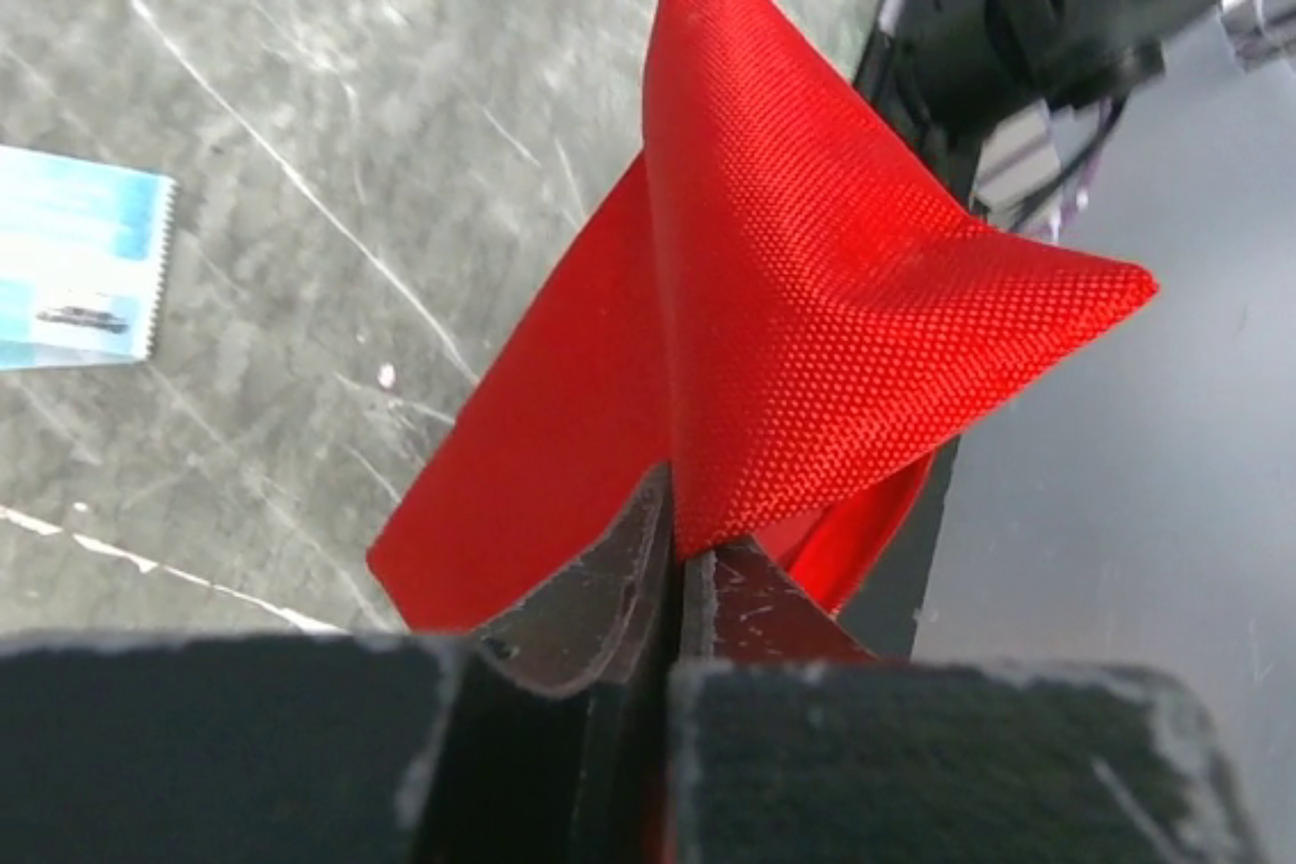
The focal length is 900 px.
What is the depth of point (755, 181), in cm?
14.8
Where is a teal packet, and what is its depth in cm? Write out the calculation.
Pixel: (83, 225)
Opposite edges: (86, 163), (86, 364)
Size in pixels = 364 - 163 = 201 px
Physical size ≈ 6.2 cm
Distance from the camera = focal length · physical size / size in pixels = 900 · 6.2 / 201 = 27.8 cm
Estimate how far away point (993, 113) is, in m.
0.444
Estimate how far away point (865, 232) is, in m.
0.146
